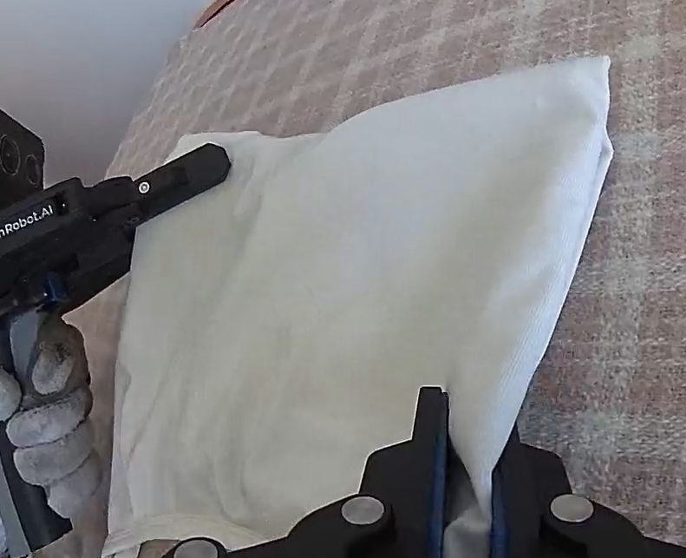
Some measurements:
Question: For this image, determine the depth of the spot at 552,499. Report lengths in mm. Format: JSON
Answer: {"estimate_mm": 81}

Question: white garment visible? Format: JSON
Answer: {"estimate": true}

